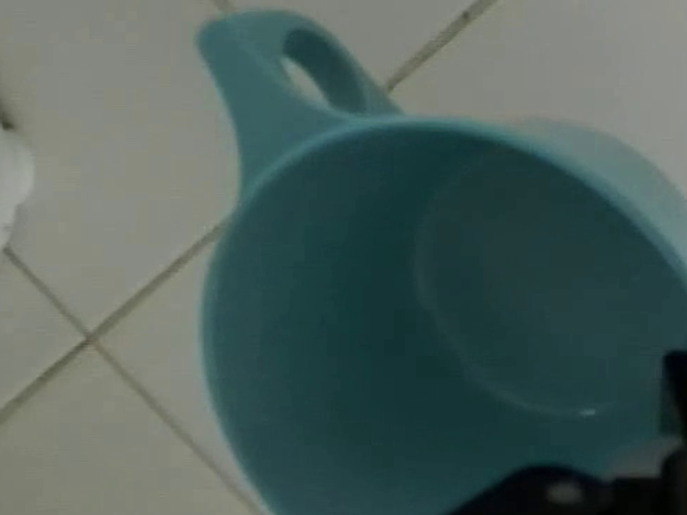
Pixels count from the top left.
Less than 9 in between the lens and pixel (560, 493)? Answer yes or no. yes
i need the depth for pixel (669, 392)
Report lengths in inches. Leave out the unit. 5.7
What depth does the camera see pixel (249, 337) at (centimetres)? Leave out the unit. 19.2
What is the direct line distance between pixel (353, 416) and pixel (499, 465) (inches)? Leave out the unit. 1.3
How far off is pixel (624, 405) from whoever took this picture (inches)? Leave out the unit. 8.5
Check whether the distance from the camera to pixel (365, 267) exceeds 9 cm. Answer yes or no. yes
